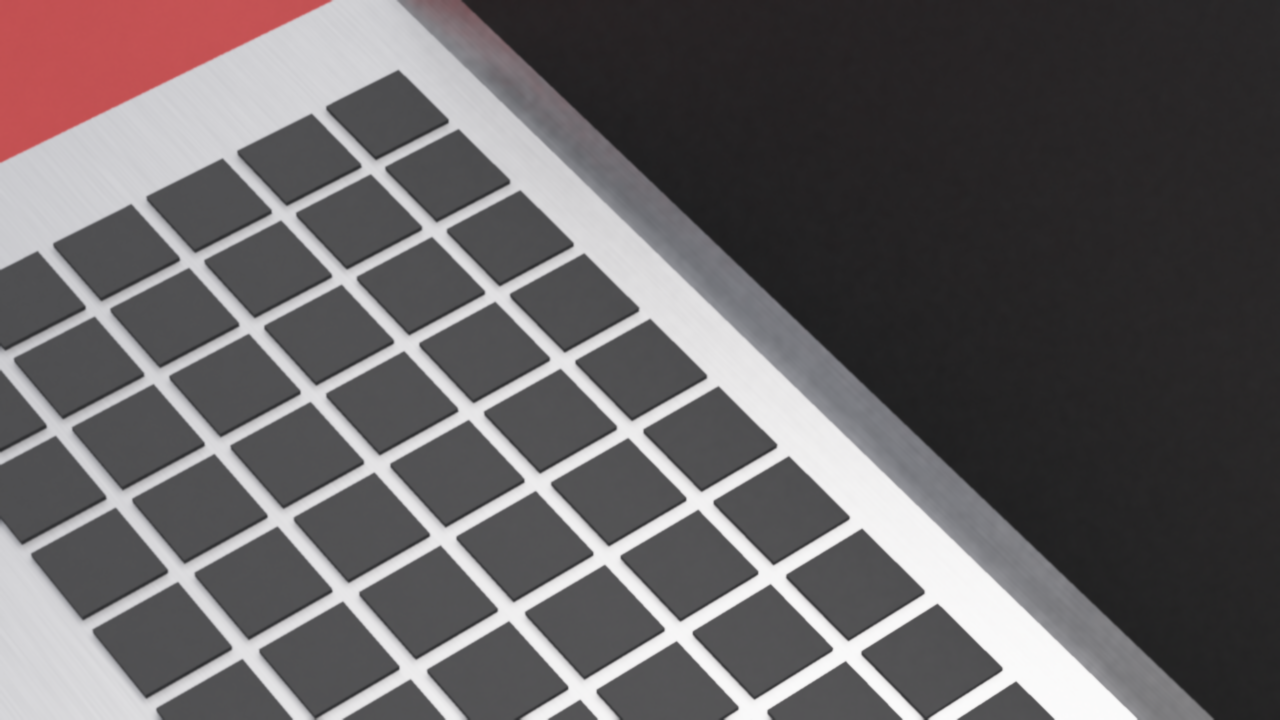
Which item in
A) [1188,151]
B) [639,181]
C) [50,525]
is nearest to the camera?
[1188,151]

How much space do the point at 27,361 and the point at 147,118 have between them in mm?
61

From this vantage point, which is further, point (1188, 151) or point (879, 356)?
point (879, 356)

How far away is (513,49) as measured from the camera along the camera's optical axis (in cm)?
62.4

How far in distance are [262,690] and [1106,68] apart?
0.535 ft

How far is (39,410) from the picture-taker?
0.58m

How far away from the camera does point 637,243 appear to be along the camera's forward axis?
605 millimetres

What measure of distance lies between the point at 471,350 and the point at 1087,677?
0.12 m

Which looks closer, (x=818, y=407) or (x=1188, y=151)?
(x=1188, y=151)

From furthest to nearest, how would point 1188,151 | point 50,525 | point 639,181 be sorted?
point 639,181
point 50,525
point 1188,151

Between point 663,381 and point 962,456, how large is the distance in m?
0.06

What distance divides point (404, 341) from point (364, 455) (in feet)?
0.09

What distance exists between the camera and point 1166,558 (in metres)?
0.53

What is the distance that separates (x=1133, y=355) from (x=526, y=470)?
103mm

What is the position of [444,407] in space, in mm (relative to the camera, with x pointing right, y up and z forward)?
(-33, -8, 579)

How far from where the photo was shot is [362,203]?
61.0 cm

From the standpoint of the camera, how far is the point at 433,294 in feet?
1.95

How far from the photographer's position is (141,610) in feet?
1.80

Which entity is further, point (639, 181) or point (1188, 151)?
point (639, 181)

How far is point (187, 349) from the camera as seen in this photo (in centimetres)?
58.7

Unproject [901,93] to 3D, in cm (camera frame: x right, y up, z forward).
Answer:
(4.3, 4.3, 56.4)

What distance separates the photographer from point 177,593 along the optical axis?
552 mm

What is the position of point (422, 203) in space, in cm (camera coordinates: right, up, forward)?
(-3.8, 2.8, 61.0)
